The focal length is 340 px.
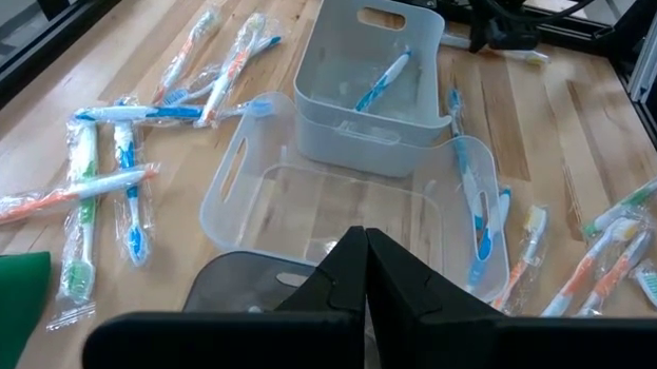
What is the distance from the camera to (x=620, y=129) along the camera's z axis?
470mm

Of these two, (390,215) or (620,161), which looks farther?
(620,161)

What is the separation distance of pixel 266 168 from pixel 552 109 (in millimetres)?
411

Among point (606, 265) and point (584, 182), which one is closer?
point (606, 265)

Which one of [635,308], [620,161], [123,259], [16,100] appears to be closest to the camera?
[123,259]

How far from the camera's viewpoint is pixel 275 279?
8.74 inches

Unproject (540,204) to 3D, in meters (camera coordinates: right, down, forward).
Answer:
(0.233, 0.022, 0.369)

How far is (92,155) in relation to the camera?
31.9 centimetres

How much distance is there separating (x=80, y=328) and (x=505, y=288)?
33.9cm

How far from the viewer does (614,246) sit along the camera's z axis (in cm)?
33.7

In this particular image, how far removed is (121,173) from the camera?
301 mm

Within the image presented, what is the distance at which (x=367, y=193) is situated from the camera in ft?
1.13

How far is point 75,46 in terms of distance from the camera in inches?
16.53

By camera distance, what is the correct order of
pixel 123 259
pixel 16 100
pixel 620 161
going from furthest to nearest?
pixel 620 161 > pixel 16 100 > pixel 123 259

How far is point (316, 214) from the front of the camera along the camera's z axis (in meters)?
0.32

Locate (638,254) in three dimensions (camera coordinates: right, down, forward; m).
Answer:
(0.313, 0.071, 0.336)

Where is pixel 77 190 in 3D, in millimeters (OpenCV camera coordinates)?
(-212, 5, 289)

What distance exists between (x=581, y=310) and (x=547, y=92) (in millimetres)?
336

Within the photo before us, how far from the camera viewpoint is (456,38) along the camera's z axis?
20.99 inches

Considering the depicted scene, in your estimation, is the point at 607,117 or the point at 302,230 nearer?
the point at 302,230

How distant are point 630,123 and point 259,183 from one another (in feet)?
1.74

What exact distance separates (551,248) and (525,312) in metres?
0.08

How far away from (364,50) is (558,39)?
14.94 inches
